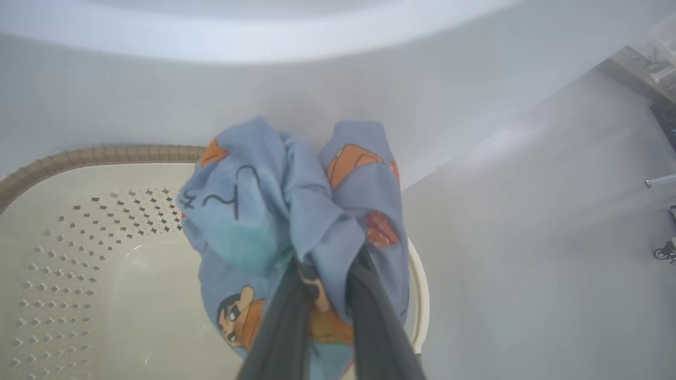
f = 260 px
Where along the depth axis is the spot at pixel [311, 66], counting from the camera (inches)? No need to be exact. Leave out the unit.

6

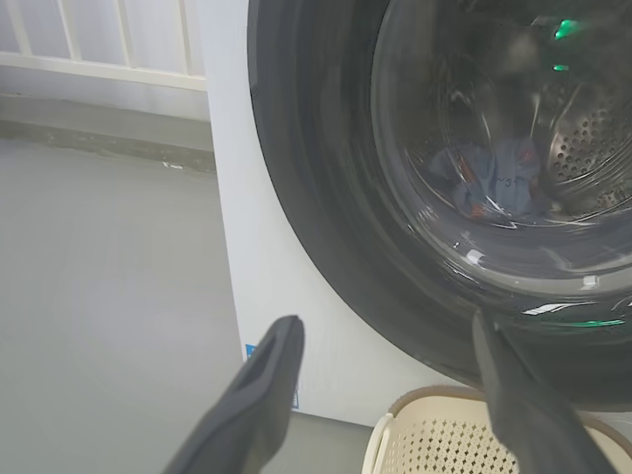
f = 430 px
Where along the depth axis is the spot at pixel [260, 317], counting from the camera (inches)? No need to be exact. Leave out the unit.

20

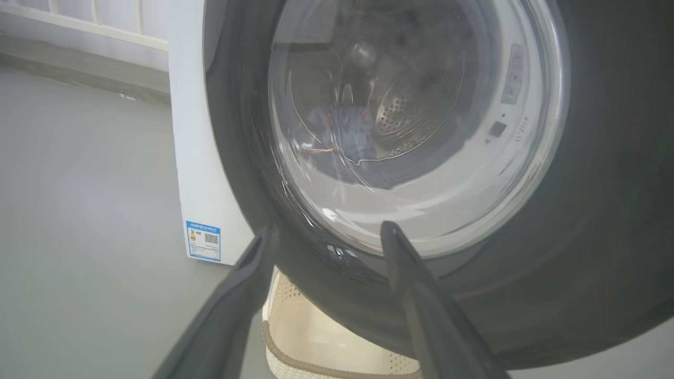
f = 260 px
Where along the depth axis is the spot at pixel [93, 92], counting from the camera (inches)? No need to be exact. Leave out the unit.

39

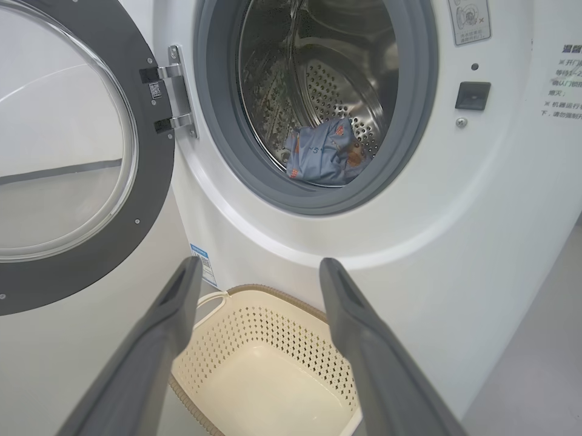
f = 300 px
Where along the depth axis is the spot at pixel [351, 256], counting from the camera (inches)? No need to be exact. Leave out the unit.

16

